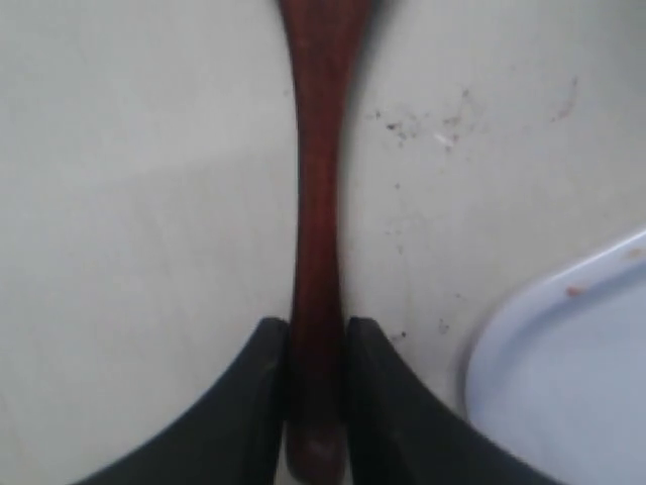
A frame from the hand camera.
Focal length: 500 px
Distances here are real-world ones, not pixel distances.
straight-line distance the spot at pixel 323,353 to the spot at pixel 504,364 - 41 mm
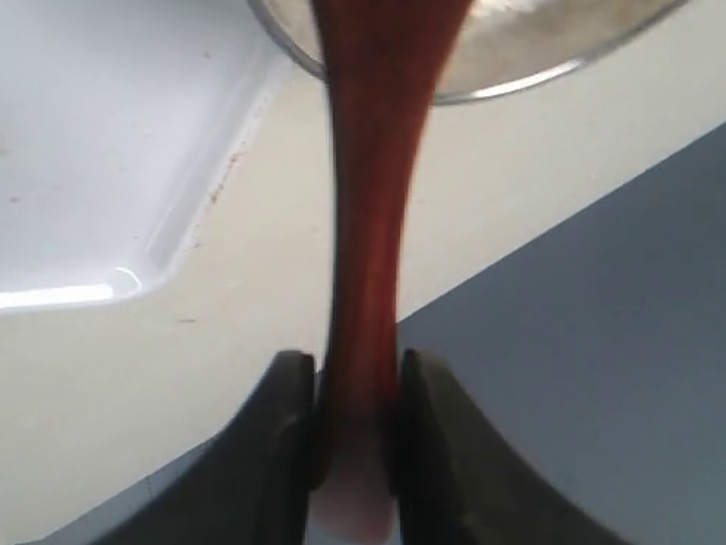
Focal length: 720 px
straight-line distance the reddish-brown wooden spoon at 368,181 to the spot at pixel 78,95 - 156 mm
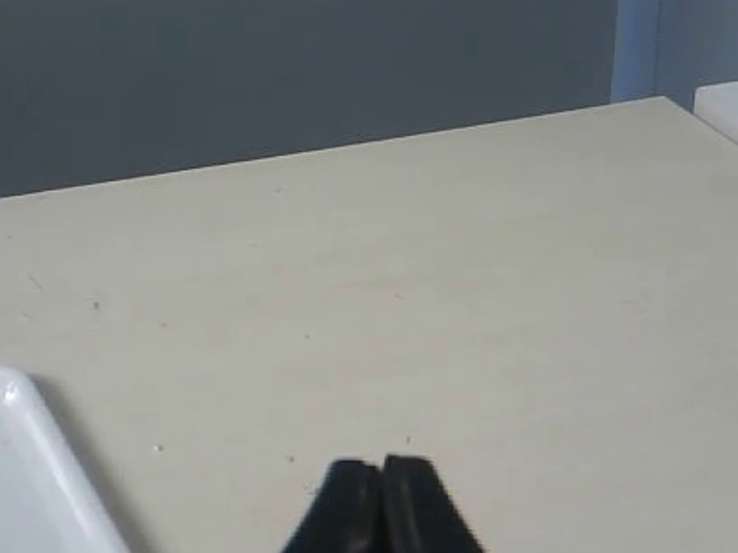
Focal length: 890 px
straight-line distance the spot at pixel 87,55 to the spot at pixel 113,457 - 420 mm
